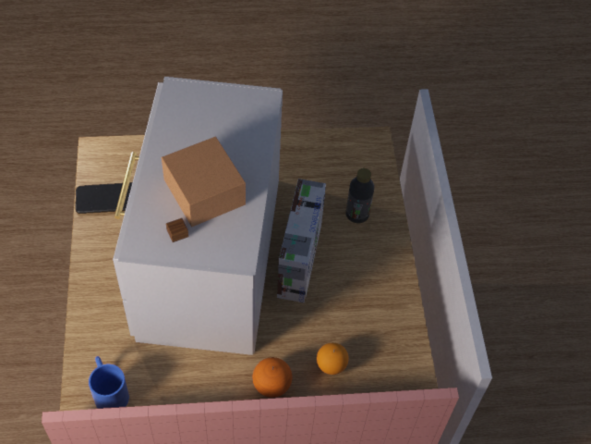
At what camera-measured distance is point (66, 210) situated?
2.931m

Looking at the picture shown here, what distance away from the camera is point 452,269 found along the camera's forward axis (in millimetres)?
1884

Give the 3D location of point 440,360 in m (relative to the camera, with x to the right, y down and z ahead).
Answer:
(0.323, 0.309, 2.026)

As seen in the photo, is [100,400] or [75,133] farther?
[75,133]

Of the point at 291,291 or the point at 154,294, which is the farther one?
the point at 291,291

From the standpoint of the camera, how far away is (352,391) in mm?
1796

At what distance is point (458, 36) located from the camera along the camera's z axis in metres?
3.465

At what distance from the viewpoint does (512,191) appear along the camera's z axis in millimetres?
3052

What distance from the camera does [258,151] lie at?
1.742 metres

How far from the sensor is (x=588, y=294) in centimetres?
283.2

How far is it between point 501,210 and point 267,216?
1.436 meters

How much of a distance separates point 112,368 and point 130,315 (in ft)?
0.345

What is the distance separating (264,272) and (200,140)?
1.055 feet

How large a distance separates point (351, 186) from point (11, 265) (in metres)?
1.331

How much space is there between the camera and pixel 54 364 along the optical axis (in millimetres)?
2621

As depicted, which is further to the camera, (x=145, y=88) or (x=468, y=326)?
(x=145, y=88)

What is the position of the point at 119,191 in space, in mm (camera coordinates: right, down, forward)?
(-396, -68, 2040)
